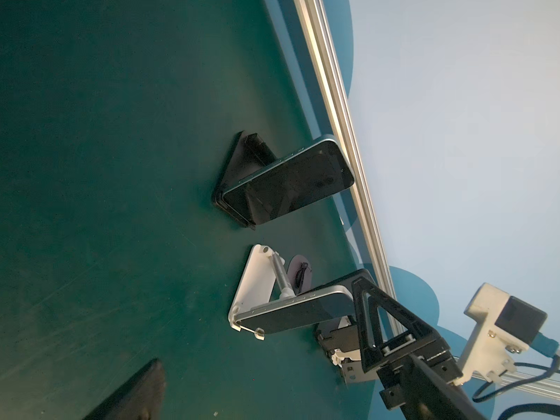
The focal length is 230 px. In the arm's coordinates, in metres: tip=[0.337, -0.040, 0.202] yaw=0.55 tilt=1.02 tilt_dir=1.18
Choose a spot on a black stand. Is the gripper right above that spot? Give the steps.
Black stand: at (251, 156)
Spot straight below the gripper: (109, 303)
Offset right in the image: about 0.162 m
Offset up in the image: about 0.166 m
Image right, in the arm's axes = (cos(yaw), sin(yaw)) = (cos(0.55), sin(0.55)) = (0.853, 0.523)
Image up, in the arm's axes = (-sin(yaw), cos(yaw)) = (-0.523, 0.853)
Move = offset right * image right + offset up * image up = 0.162 * (0.853, 0.523) + 0.166 * (-0.523, 0.853) = (0.051, 0.226) m
Goal = tip + move = (0.337, -0.040) + (0.051, 0.226) = (0.388, 0.186) m
Distance to move = sqrt(0.051^2 + 0.226^2) = 0.232 m
Lined up (within 0.02 m)? 0.232 >= 0.02, so no
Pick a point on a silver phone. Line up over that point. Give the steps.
Silver phone: at (319, 305)
Spot straight below the gripper: (109, 303)
Offset right in the image: about 0.158 m
Offset up in the image: about -0.015 m
Image right, in the arm's axes = (cos(yaw), sin(yaw)) = (cos(0.55), sin(0.55)) = (0.853, 0.523)
Image up, in the arm's axes = (-sin(yaw), cos(yaw)) = (-0.523, 0.853)
Move = offset right * image right + offset up * image up = 0.158 * (0.853, 0.523) + (-0.015) * (-0.523, 0.853) = (0.143, 0.070) m
Goal = tip + move = (0.337, -0.040) + (0.143, 0.070) = (0.480, 0.030) m
Distance to move = sqrt(0.143^2 + 0.070^2) = 0.159 m
Lined up already (within 0.02 m)? 0.159 >= 0.02, so no
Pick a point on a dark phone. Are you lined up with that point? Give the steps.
Dark phone: at (310, 175)
Spot straight below the gripper: (109, 303)
Offset right in the image: about 0.137 m
Offset up in the image: about 0.115 m
Image right, in the arm's axes = (cos(yaw), sin(yaw)) = (cos(0.55), sin(0.55)) = (0.853, 0.523)
Image up, in the arm's axes = (-sin(yaw), cos(yaw)) = (-0.523, 0.853)
Move = offset right * image right + offset up * image up = 0.137 * (0.853, 0.523) + 0.115 * (-0.523, 0.853) = (0.057, 0.170) m
Goal = tip + move = (0.337, -0.040) + (0.057, 0.170) = (0.394, 0.130) m
Distance to move = sqrt(0.057^2 + 0.170^2) = 0.179 m
Lined up (within 0.02 m)? 0.179 >= 0.02, so no
